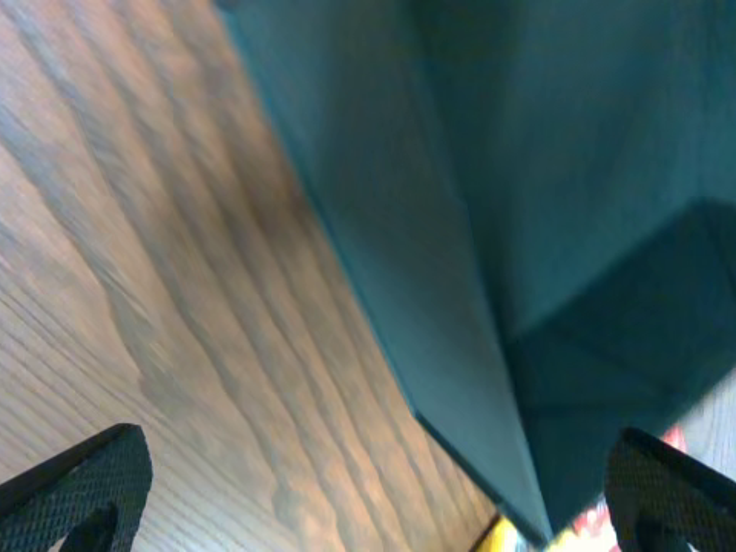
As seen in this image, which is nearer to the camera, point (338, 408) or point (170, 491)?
point (170, 491)

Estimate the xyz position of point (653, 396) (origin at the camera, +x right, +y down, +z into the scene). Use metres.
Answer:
(0.110, 0.046, 0.190)

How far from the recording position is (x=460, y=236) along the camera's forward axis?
3.63 inches

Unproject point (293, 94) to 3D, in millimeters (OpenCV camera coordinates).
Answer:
(-18, -44, 122)

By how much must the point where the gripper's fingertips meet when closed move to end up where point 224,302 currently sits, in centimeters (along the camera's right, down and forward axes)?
(-4.6, -2.5, 6.6)

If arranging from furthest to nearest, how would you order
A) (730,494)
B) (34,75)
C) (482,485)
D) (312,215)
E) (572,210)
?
1. (572,210)
2. (482,485)
3. (312,215)
4. (34,75)
5. (730,494)

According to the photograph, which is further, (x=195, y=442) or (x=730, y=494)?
(x=195, y=442)

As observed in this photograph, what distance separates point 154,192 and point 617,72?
18.4cm

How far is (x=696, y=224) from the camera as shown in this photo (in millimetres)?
250

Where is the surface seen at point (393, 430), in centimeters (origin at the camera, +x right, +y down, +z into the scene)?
(1.2, 7.0, 22.6)

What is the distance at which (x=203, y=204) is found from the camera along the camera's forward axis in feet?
0.478

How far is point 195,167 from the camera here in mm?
141

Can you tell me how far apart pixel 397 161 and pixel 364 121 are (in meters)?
0.011

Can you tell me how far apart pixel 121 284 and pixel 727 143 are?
265mm

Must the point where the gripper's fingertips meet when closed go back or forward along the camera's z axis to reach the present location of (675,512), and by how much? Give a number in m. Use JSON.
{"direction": "back", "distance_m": 0.022}

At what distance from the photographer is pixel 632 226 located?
249 mm

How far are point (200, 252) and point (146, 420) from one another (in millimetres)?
61

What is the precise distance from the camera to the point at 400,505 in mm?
252

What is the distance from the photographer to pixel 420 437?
0.782 feet

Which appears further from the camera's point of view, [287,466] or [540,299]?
[540,299]

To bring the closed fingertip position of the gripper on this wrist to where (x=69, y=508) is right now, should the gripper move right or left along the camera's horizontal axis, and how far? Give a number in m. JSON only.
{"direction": "left", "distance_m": 0.044}

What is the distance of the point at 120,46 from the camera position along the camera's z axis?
121 millimetres

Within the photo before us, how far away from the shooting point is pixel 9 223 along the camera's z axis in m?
0.124

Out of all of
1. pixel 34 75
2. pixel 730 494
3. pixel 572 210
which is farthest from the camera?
pixel 572 210

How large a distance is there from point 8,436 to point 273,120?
0.120 metres

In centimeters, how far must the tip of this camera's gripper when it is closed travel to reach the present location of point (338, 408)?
11.1

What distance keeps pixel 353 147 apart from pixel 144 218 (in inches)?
2.65
